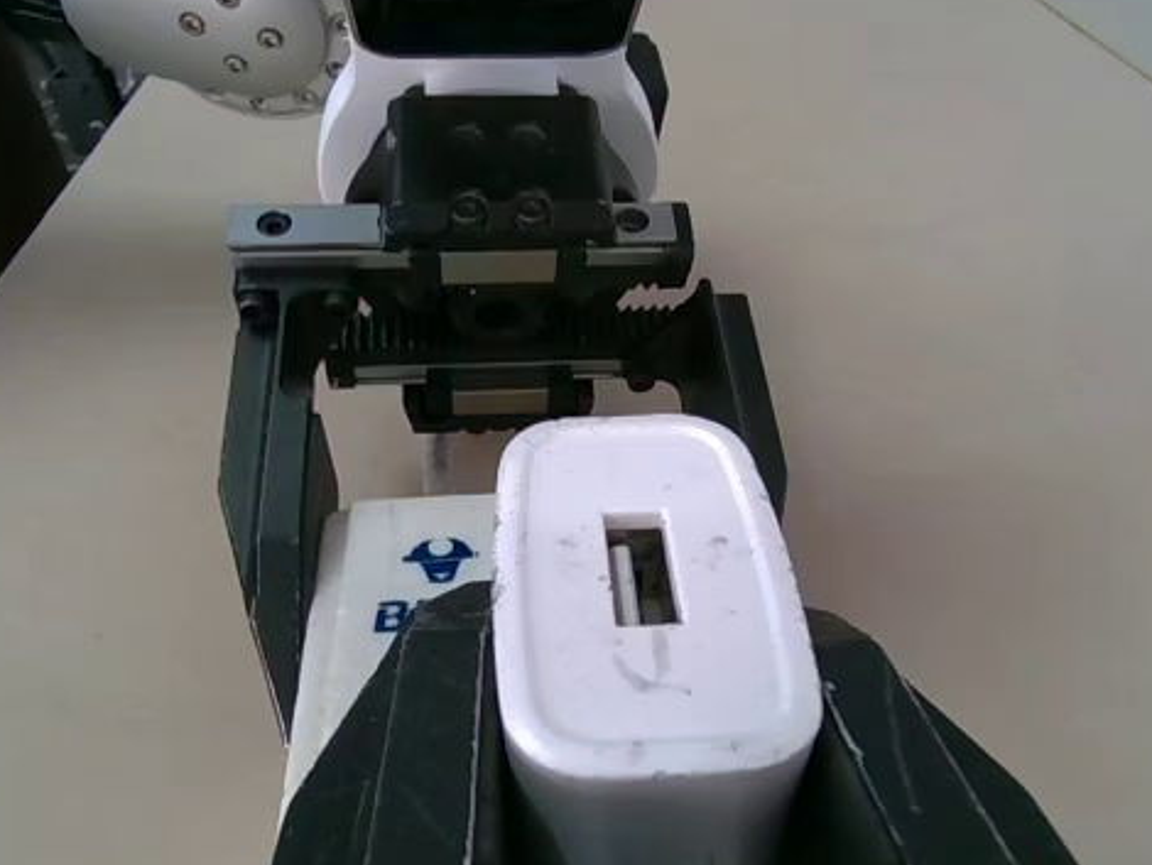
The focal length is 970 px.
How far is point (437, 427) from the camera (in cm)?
18.6
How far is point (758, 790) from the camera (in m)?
0.067
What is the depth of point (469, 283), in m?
0.157
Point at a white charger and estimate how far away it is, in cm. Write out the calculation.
Position in the image: (648, 679)
Endpoints: (504, 733), (822, 711)
Apparent span = √((822 - 504)² + (733 - 711)²) = 319 px
True span ≈ 2.2 cm
Depth = focal length × true span / apparent span = 970 × 2.2 / 319 = 6.7 cm
